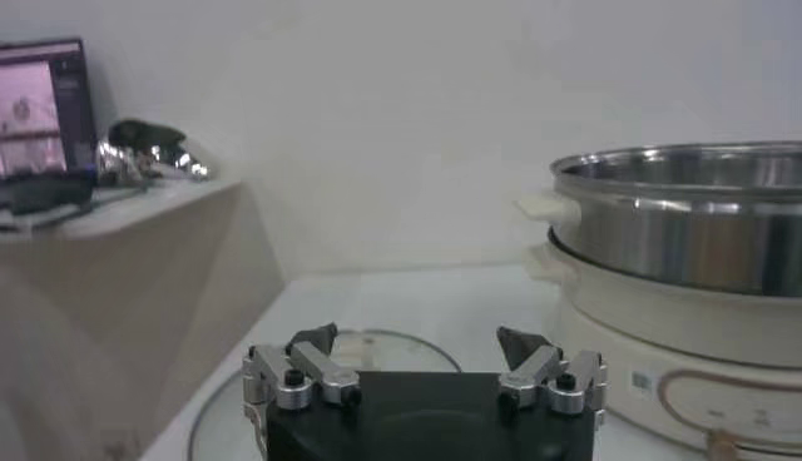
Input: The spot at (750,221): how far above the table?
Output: 0.201 m
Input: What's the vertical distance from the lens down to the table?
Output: 0.295 m
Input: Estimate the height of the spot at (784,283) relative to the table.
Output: 0.161 m
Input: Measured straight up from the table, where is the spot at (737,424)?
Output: 0.047 m
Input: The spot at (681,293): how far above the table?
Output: 0.147 m
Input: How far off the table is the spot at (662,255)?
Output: 0.172 m
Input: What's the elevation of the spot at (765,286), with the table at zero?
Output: 0.158 m
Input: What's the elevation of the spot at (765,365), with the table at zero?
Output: 0.099 m
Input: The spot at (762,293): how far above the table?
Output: 0.154 m
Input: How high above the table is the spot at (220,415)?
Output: 0.000 m
